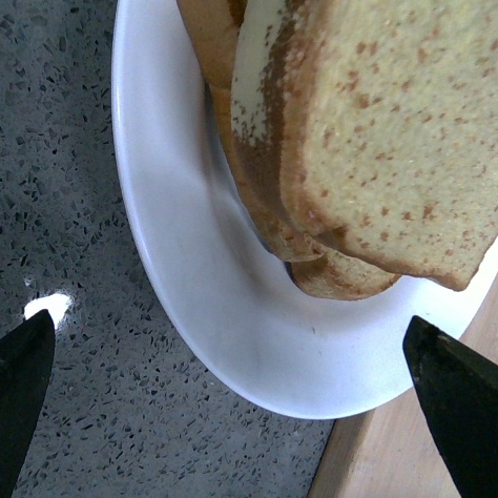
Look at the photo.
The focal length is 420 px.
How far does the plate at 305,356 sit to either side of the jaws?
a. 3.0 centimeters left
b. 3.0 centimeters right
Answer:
b
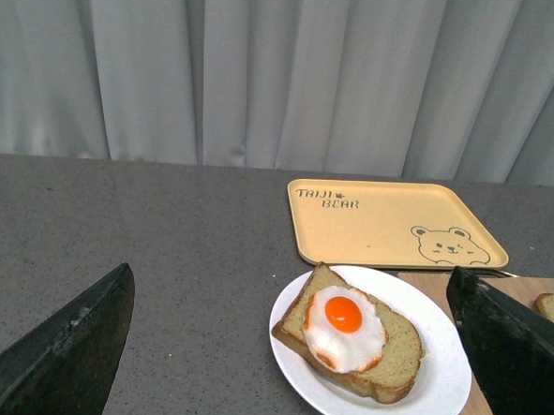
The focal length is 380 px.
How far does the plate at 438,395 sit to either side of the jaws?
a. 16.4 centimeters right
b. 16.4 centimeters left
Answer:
a
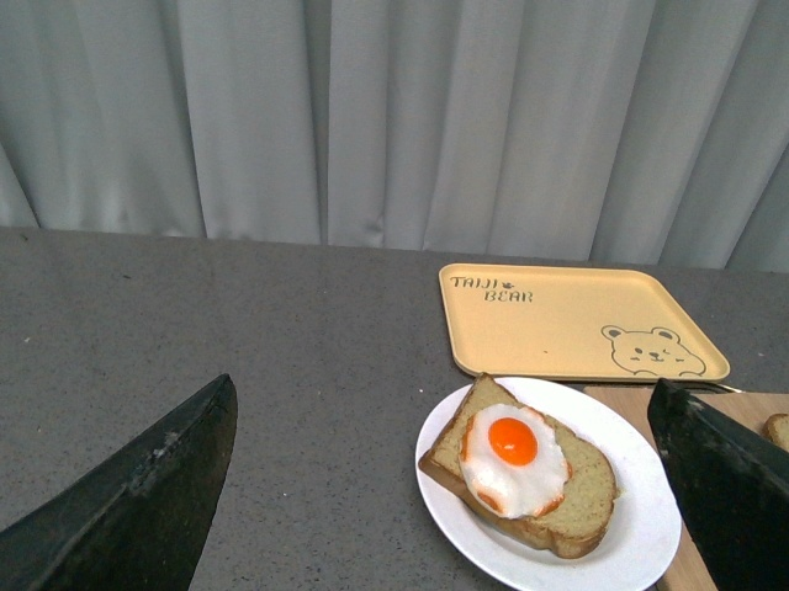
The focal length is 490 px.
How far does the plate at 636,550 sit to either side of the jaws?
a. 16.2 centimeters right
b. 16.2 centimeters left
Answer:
a
